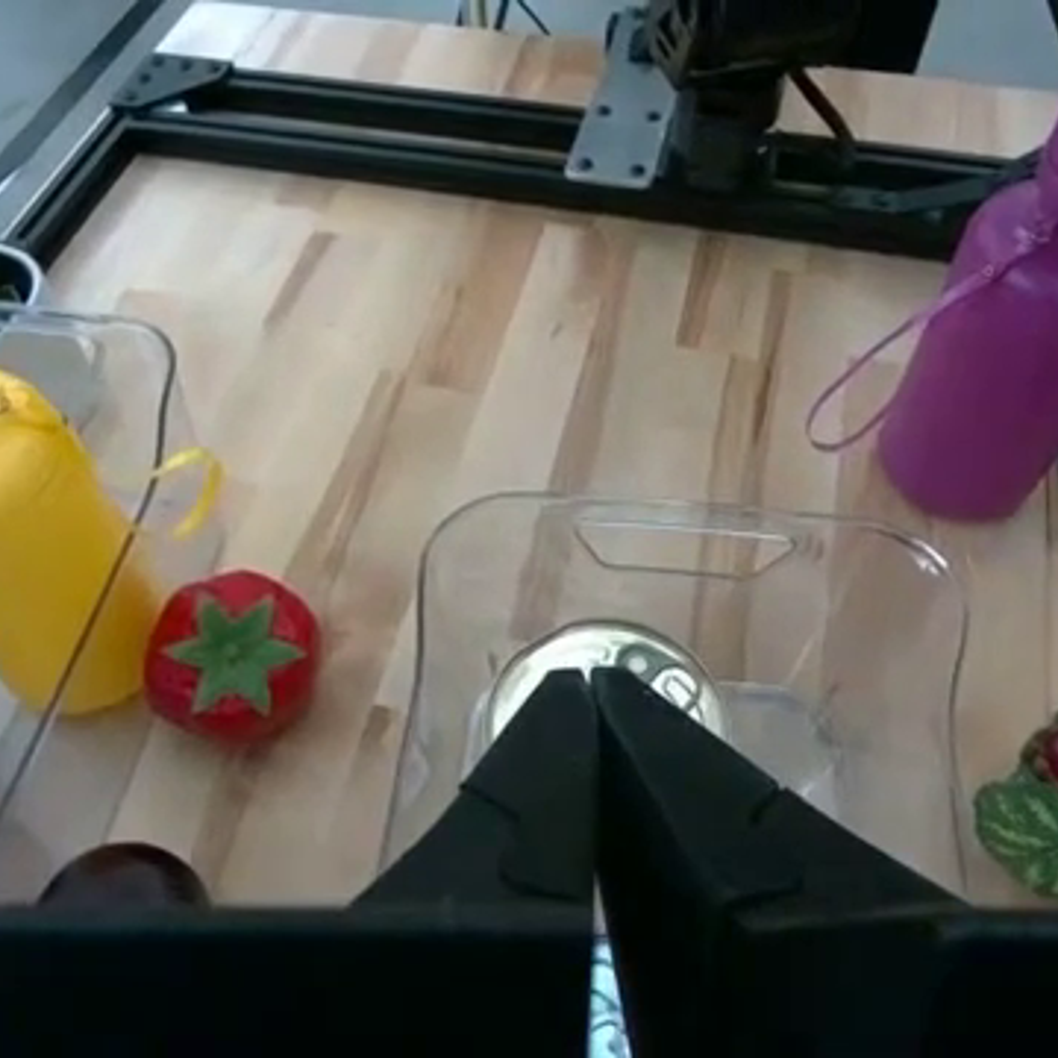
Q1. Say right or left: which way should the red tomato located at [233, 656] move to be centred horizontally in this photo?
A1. right

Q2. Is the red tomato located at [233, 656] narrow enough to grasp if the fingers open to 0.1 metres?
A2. yes

